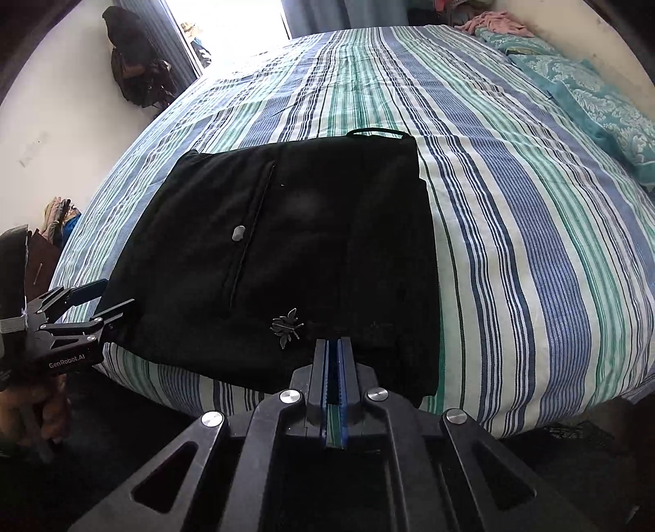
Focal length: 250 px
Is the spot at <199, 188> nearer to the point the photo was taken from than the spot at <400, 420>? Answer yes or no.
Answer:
no
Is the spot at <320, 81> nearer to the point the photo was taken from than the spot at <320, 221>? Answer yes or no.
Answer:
no
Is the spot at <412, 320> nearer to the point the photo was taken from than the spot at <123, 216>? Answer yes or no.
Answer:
yes
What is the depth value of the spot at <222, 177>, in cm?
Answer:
19.1 cm
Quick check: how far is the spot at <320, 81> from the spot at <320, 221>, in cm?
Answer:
51.8 cm
